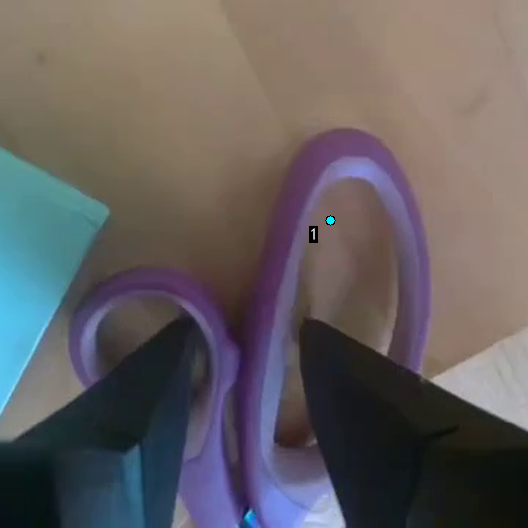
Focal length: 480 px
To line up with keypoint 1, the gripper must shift right.
